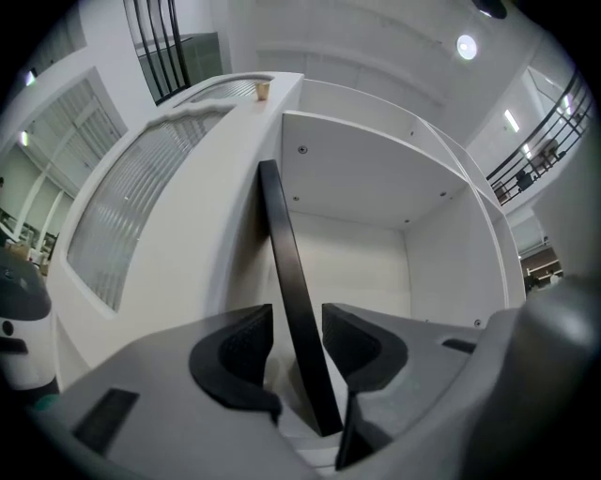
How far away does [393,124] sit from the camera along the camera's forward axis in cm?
34.4

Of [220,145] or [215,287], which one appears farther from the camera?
[220,145]

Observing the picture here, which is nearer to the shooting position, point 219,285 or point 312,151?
point 219,285

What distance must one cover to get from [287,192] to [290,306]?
0.26m

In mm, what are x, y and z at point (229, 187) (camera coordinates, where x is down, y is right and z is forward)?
(-32, -44, 83)

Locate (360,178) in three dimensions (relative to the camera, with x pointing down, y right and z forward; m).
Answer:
(-0.112, 0.117, 0.246)

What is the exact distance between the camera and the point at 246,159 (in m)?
0.09

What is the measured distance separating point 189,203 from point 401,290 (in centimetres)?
45.4

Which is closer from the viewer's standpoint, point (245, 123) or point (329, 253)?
point (245, 123)

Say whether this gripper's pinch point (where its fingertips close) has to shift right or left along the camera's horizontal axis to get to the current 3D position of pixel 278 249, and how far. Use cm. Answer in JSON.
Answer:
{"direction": "left", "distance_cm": 2.3}

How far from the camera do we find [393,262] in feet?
1.14

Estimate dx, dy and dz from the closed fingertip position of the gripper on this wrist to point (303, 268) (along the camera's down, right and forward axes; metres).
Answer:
(0.019, 0.004, 0.211)

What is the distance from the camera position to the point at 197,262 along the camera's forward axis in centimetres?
6.3

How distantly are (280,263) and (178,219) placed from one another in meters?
0.07

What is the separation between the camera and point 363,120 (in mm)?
361

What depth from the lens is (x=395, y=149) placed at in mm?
176

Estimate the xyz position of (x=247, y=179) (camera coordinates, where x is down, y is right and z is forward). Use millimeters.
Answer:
(-42, -37, 96)

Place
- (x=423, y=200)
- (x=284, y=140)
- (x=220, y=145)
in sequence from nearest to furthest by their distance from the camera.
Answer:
(x=220, y=145) < (x=284, y=140) < (x=423, y=200)

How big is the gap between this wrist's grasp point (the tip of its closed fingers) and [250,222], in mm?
88

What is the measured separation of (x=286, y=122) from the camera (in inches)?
6.59

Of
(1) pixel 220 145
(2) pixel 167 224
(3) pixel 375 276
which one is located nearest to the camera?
(2) pixel 167 224

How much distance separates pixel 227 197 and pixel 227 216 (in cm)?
1.3

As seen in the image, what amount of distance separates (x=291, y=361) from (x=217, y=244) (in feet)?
1.02

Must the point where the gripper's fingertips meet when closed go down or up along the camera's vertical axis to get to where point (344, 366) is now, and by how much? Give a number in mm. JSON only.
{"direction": "down", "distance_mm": 34}

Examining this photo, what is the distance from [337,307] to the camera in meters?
0.09

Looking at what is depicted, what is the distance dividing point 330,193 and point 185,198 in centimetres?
27.2

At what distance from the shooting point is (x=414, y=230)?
34.3 centimetres
